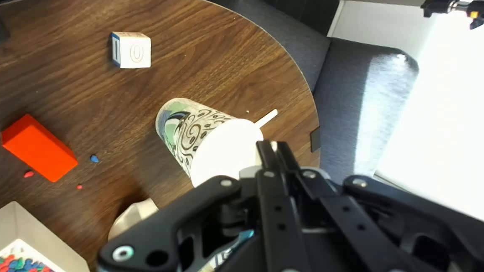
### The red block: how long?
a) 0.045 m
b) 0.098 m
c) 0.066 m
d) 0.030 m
c

